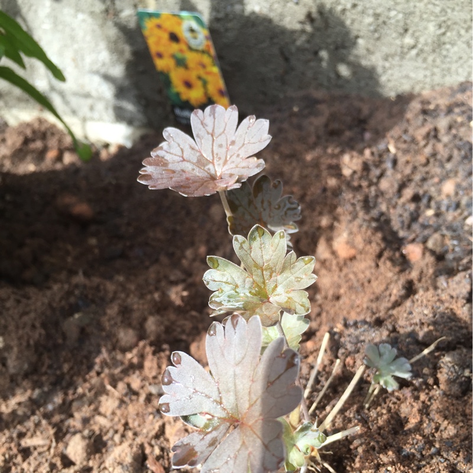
> In this picture, how far from the camera is the green leaf at 260,278 in cm?
Around 21.6 cm.
> The green leaf at 260,278 — how wide is it in reality in cm?
Around 3.3 cm.
> Along its longest axis, how long is the lobed leaf at 207,154 in cm?
Around 4.3 cm.
> I want to know how far the lobed leaf at 207,154 is from the camera. In cm, please.
Around 22.6 cm.
